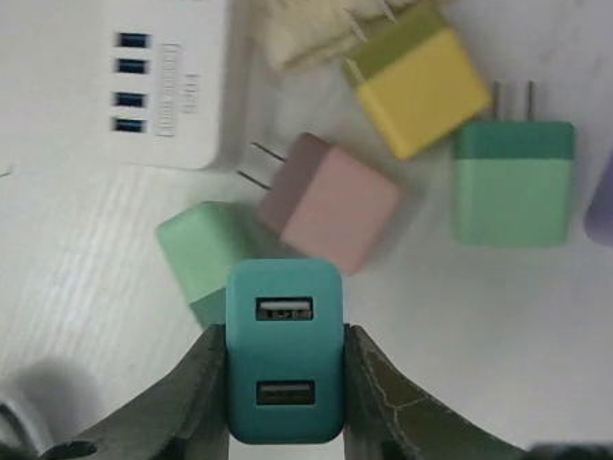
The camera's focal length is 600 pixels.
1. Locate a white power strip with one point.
x=172, y=51
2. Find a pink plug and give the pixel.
x=329, y=204
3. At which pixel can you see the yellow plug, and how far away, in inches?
x=418, y=86, 8 in
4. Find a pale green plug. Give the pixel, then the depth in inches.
x=205, y=245, 9 in
